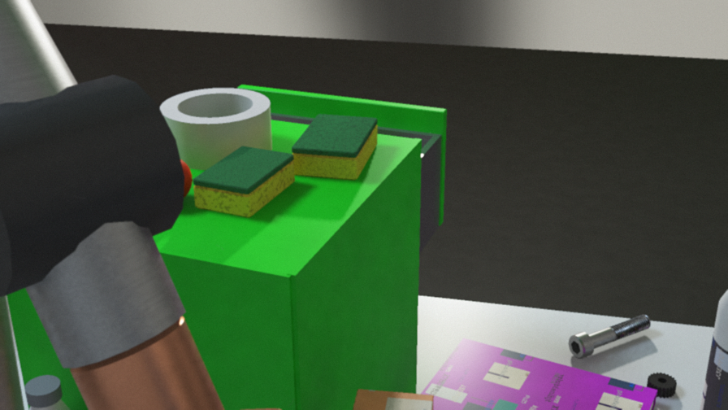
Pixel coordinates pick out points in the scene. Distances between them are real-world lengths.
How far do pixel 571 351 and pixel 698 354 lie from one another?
16.2 centimetres

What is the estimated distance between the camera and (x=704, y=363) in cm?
117.9

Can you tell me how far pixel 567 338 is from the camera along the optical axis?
1.23 metres

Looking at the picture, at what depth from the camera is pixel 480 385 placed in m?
1.10

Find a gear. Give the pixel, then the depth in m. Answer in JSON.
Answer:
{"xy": [662, 385], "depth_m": 1.115}

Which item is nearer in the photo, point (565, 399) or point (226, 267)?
point (226, 267)

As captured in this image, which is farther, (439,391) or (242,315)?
(439,391)

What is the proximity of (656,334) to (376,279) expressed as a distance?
503mm

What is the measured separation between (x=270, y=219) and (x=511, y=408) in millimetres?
412

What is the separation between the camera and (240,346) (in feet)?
2.53

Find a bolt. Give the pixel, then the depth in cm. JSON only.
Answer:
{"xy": [606, 336], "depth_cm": 119.6}

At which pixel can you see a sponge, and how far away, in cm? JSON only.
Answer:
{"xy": [335, 146], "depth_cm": 89.2}

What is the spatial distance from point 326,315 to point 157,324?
43.4cm

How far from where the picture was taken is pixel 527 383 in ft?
3.63

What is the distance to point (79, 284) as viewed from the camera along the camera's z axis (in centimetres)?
36.1

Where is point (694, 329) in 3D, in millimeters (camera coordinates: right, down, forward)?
(439, 166, 1249)

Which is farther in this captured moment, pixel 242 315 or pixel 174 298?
pixel 242 315

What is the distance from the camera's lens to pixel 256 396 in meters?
0.79

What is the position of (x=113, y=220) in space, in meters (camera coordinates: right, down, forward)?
(-0.098, 0.006, 0.366)

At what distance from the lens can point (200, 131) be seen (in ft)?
2.96
